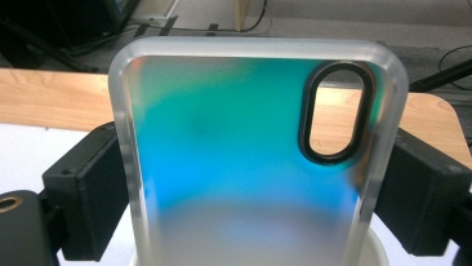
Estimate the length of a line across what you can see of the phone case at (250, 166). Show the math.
Real size ~ 7.8 cm
Opposite edges: (125, 166), (386, 166)
Size in the image = 386 - 125 = 261 px
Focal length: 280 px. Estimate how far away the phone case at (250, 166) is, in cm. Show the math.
Depth = focal length * real size / size in the image = 280 * 7.8 / 261 = 8.4 cm
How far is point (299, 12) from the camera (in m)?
1.507
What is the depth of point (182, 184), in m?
0.089
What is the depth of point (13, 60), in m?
1.331
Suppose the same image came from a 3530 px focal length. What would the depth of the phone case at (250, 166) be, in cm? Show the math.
Depth = focal length * real size / size in the image = 3530 * 7.8 / 261 = 105.5 cm
